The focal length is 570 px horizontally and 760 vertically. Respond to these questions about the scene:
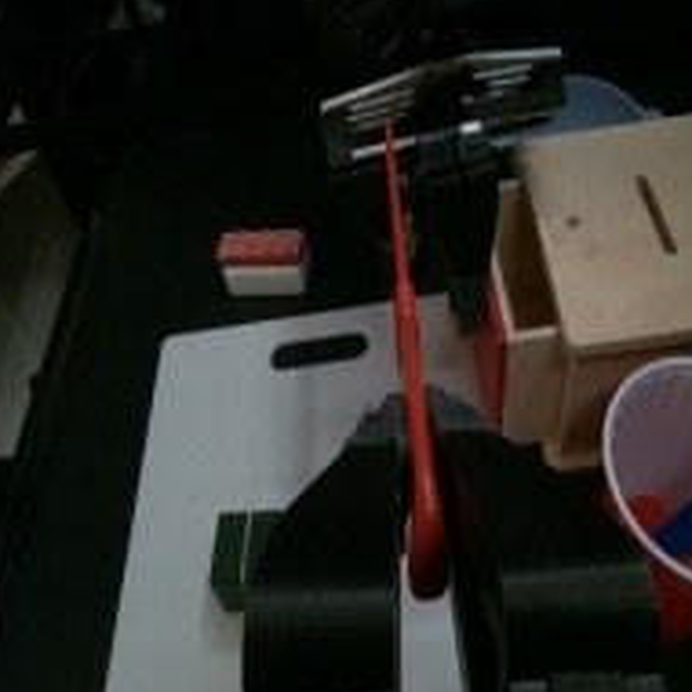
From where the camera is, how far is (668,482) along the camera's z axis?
1.045 ft

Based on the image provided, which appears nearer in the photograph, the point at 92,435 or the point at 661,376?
the point at 661,376

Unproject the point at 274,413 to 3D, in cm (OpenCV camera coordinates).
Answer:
(-5.2, 3.8, 43.1)

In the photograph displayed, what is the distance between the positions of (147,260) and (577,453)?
392 mm

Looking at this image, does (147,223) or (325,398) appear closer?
(325,398)

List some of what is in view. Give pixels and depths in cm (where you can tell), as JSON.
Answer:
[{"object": "sushi roll", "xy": [231, 555], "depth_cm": 35.2}, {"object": "red knife", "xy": [406, 362]}]

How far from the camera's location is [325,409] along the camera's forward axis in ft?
1.40

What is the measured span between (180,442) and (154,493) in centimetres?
3.3

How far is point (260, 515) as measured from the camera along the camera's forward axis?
1.195 feet

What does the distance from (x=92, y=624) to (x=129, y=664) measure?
0.04 meters

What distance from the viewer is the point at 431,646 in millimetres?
333

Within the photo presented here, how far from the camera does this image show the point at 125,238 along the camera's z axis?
55.6 centimetres

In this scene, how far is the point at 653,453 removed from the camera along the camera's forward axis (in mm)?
314

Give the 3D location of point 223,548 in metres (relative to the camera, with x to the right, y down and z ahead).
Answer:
(-0.074, 0.093, 0.355)

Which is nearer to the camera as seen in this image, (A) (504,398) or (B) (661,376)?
(B) (661,376)

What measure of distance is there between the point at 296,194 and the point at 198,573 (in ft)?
0.94

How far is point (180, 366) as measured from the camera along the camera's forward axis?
0.47 m

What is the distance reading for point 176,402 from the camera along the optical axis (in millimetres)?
451
